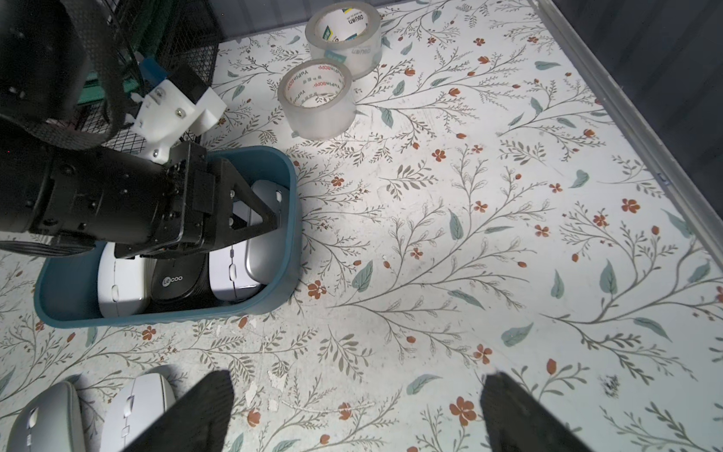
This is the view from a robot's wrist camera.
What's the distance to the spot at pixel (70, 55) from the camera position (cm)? 13.7
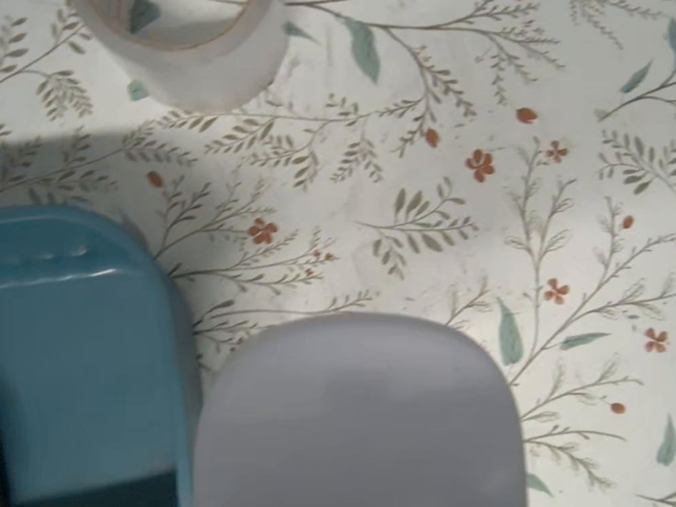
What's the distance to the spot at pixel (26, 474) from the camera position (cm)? 23.2
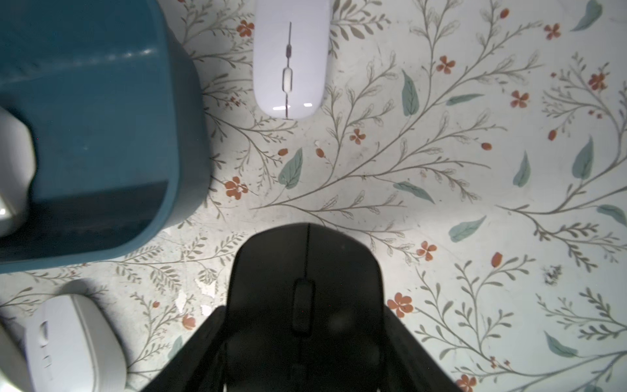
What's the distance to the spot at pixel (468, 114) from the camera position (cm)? 17.9
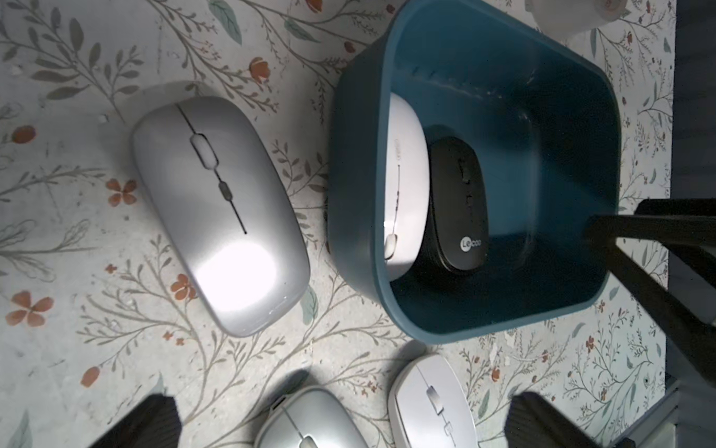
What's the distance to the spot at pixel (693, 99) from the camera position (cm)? 59.0
